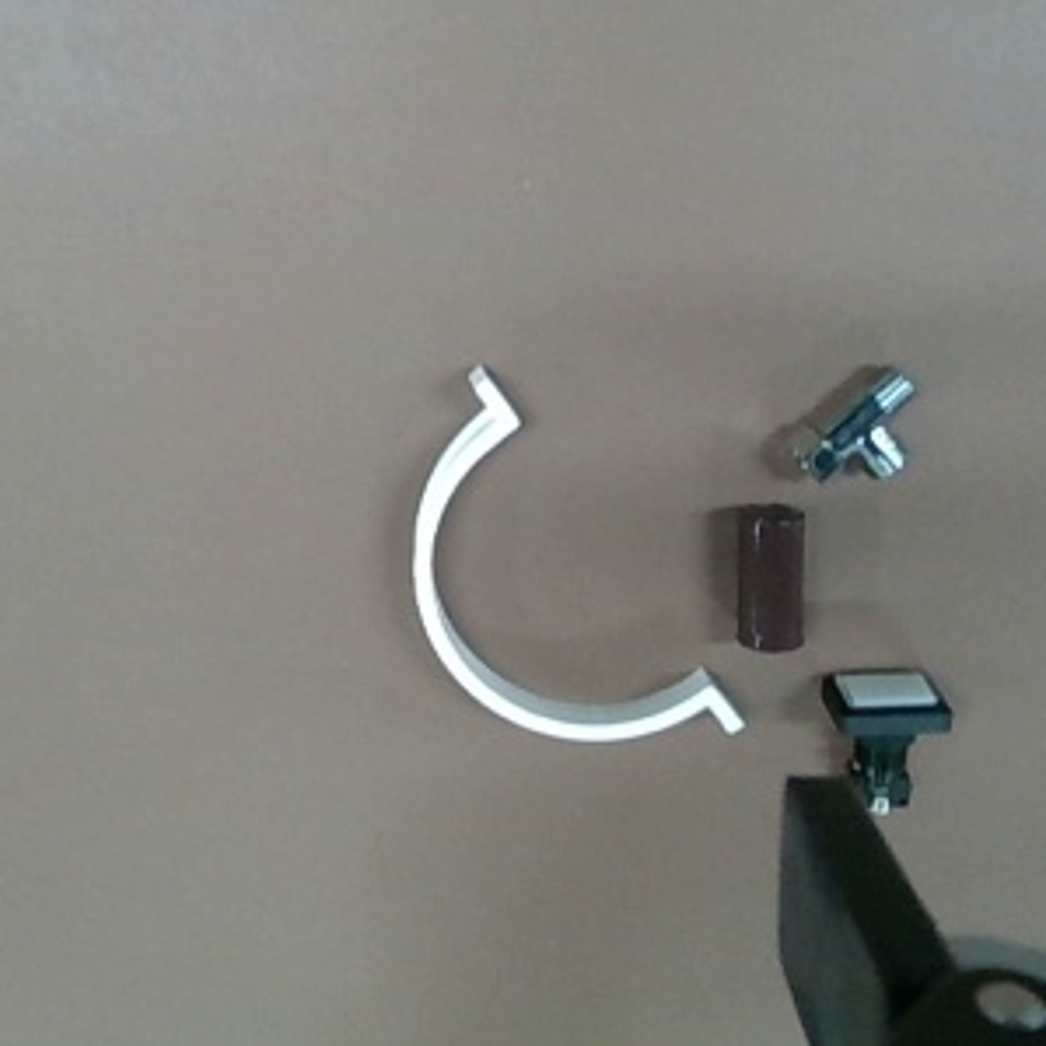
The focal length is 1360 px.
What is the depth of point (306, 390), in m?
0.601
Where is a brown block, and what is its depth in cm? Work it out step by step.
Location: (767, 575)
Edge pixels: (769, 505), (769, 652)
Span in the image = 652 - 505 = 147 px
True span ≈ 6.6 cm
Distance = focal length * true span / span in the image = 1360 * 6.6 / 147 = 61.1 cm
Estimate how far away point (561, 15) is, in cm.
58.1
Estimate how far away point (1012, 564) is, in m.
0.623
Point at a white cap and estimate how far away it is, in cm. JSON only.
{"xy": [883, 711], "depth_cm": 60.2}
